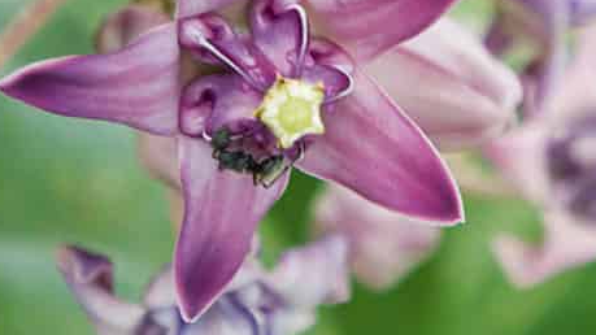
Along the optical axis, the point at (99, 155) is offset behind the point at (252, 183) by eighty-four millimetres.
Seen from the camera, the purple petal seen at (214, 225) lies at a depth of two hundred seven millimetres.
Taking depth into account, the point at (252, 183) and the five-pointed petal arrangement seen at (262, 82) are eight millimetres apart.
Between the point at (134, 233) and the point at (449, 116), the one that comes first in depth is the point at (449, 116).
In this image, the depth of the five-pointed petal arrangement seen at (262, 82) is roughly two hundred nine millimetres.
